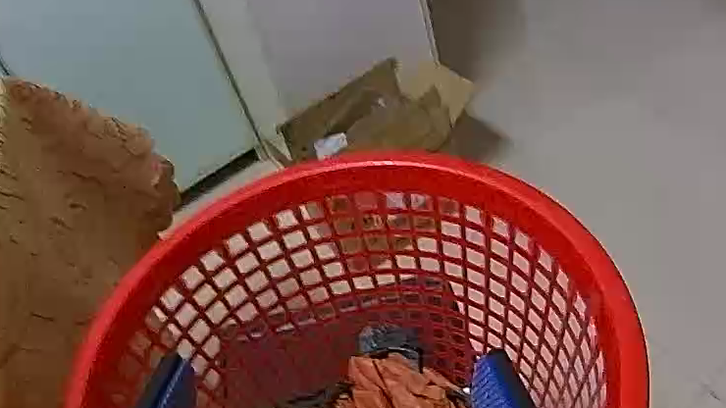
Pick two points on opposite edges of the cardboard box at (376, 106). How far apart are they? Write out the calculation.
Actual size ~ 29.2 cm
Edges: (300, 113), (469, 99)
Size in the image = sqrt((469 - 300)**2 + (113 - 99)**2) = 170 px
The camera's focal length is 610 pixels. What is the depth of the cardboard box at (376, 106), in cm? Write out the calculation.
Depth = focal length * actual size / size in the image = 610 * 29.2 / 170 = 104.8 cm
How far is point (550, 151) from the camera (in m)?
1.172
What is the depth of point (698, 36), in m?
1.295
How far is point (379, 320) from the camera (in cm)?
31.4
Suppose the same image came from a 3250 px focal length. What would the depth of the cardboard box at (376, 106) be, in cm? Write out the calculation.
Depth = focal length * actual size / size in the image = 3250 * 29.2 / 170 = 558.2 cm
